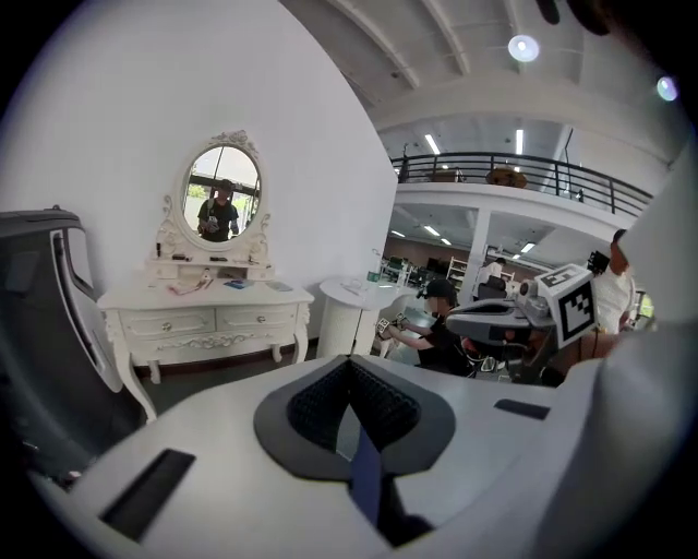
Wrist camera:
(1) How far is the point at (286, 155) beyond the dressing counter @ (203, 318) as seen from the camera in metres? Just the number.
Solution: 0.367
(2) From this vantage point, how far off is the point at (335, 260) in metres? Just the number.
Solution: 1.481
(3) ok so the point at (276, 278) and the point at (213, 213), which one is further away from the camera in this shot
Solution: point at (276, 278)
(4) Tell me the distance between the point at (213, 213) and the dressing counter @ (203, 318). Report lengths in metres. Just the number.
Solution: 0.602
